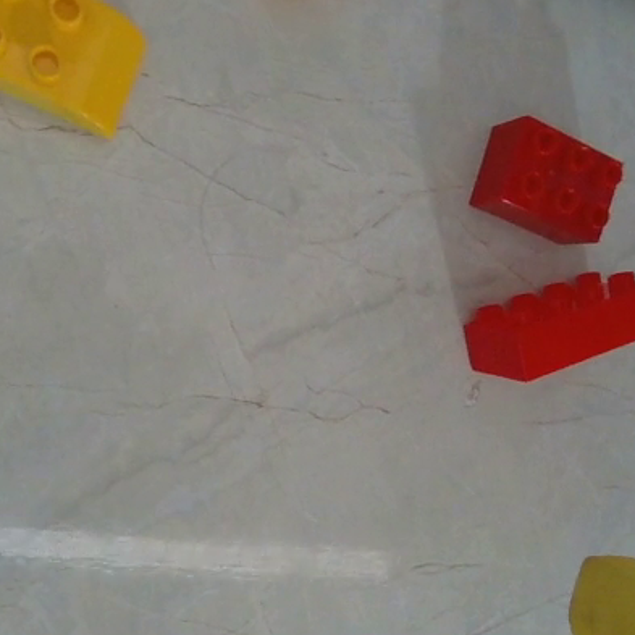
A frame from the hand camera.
If you push the small red lego at (543, 180) toward the centre of the photo, on which side of it are you, right or left?
Options: right | left
right
Which side of the frame should the arm head for if it wants to avoid the small red lego at (543, 180): left or right?
Options: right | left
left
